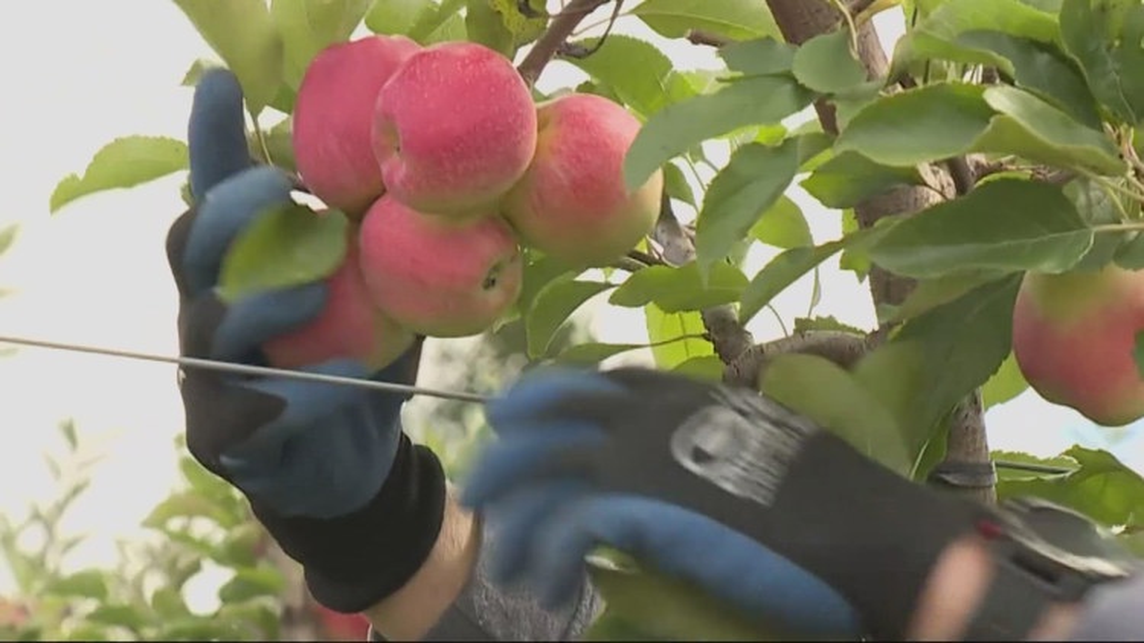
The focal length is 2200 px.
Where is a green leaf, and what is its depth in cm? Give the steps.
Position in the image: (972, 128)
Opposite edges: (850, 122), (1109, 143)
Apparent size = sqrt((1109 - 850)^2 + (143 - 122)^2) = 260 px
True size: about 9.7 cm
Depth = focal length * true size / apparent size = 2200 * 9.7 / 260 = 82.1 cm
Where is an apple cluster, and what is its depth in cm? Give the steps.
Position in the image: (452, 191)
Opposite edges: (266, 346), (638, 130)
Apparent size = sqrt((638 - 266)^2 + (346 - 130)^2) = 430 px
True size: about 17.7 cm
Depth = focal length * true size / apparent size = 2200 * 17.7 / 430 = 90.6 cm
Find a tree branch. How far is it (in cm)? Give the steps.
Position in the image: (714, 316)
Opposite edges: (659, 204), (739, 355)
Apparent size = sqrt((739 - 659)^2 + (355 - 204)^2) = 171 px
True size: about 8.4 cm
Depth = focal length * true size / apparent size = 2200 * 8.4 / 171 = 108.1 cm
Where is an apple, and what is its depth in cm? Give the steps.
Position in the image: (343, 119)
Opposite edges: (328, 204), (360, 38)
Apparent size = sqrt((360 - 328)^2 + (204 - 38)^2) = 169 px
True size: about 7.0 cm
Depth = focal length * true size / apparent size = 2200 * 7.0 / 169 = 91.1 cm
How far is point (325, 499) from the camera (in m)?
0.995
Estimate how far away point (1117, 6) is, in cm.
88.3
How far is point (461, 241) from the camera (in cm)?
90.2
